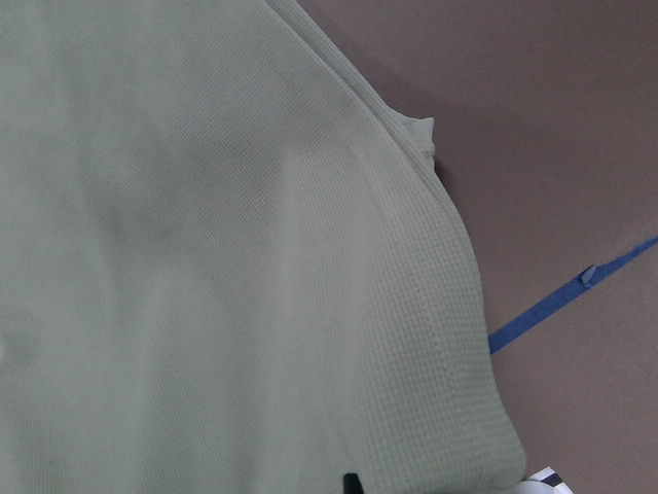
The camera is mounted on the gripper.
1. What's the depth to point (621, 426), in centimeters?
Around 27.2 cm.
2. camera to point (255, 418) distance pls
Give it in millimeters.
Around 279 mm.
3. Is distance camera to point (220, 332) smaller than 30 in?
Yes.
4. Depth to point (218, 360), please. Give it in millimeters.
Around 288 mm.
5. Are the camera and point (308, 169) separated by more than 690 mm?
No.
